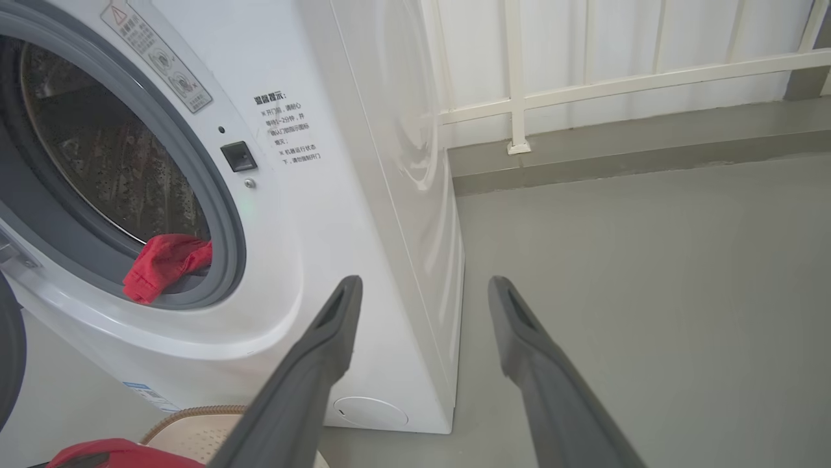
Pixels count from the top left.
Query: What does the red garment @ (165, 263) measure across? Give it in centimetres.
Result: 6.6
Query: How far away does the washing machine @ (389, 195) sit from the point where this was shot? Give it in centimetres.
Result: 27.3
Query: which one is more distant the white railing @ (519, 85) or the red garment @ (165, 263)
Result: white railing
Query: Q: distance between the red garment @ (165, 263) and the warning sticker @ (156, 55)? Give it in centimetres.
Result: 27.4
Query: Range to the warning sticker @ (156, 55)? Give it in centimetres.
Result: 20.3
